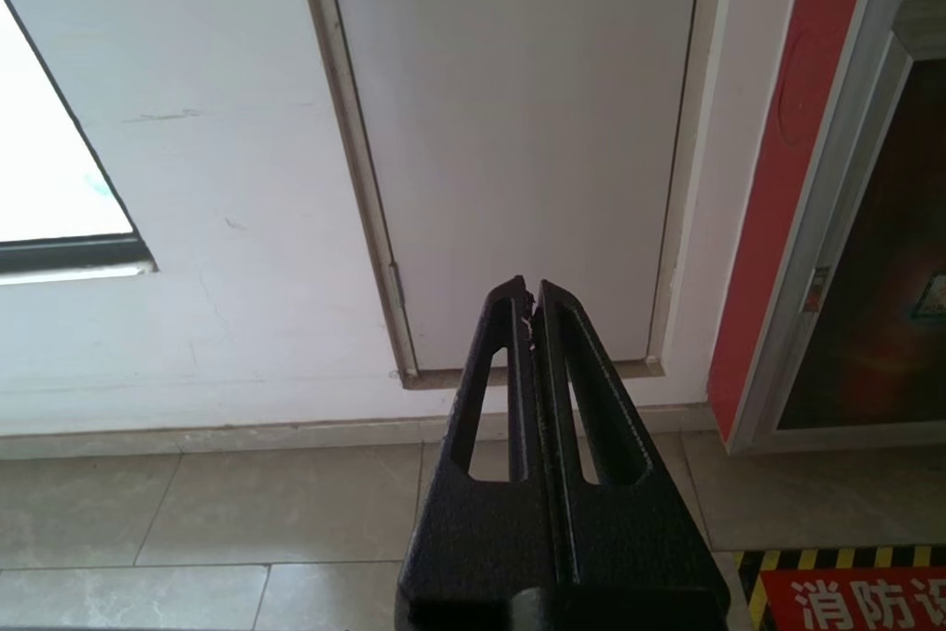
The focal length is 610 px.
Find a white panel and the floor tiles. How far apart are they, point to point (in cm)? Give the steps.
White panel: at (522, 170), depth ≈ 101.8 cm
Floor tiles: at (165, 517), depth ≈ 137.7 cm
Offset in the image plane ≈ 105.8 cm
Depth offset = 137.7 − 101.8 = 35.9 cm
Distance = √(offset in the image plane² + depth offset²) = √(105.8² + 35.9²) = 111.7 cm
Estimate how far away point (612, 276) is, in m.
1.16
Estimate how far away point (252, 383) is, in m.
1.34
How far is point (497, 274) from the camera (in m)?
1.17
